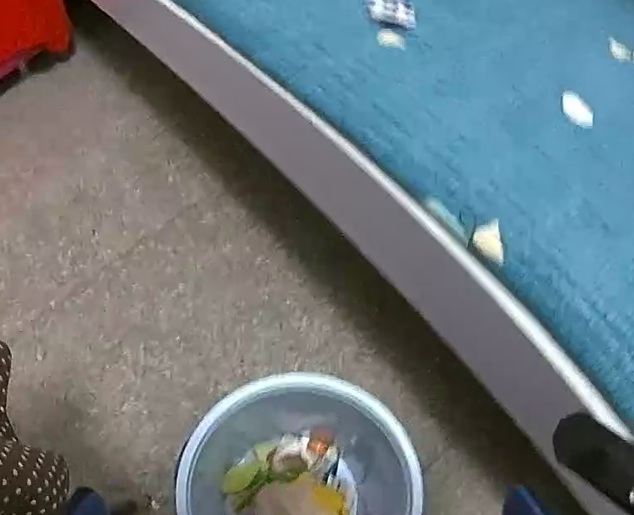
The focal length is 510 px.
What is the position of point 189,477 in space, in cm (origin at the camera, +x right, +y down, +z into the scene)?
(-12.5, 21.2, 45.4)

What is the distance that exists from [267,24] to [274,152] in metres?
0.156

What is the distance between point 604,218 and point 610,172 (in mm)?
70

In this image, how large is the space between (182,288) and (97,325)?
0.156 m

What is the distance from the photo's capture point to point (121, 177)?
0.928 meters

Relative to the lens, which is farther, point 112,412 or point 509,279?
point 112,412

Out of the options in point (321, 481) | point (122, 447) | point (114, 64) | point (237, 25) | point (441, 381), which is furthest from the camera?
point (114, 64)

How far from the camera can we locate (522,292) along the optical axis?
405 millimetres

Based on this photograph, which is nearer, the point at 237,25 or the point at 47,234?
the point at 237,25

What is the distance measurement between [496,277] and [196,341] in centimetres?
51.9

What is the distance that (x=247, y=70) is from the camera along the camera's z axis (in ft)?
1.756

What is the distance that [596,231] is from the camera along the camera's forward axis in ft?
1.395

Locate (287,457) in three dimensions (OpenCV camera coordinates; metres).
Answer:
(-0.040, 0.275, 0.670)

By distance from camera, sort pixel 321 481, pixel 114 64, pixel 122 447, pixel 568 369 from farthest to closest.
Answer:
1. pixel 114 64
2. pixel 122 447
3. pixel 321 481
4. pixel 568 369

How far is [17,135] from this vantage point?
0.972m

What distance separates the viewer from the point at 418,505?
0.456m

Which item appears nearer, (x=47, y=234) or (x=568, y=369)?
(x=568, y=369)

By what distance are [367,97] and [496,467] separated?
594 millimetres

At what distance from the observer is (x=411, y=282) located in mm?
522

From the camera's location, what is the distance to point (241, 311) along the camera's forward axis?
0.818m

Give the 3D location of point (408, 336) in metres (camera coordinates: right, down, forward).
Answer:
(0.150, 0.126, 0.821)

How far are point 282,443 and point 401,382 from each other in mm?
221

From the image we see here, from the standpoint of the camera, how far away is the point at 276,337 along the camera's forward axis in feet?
2.629
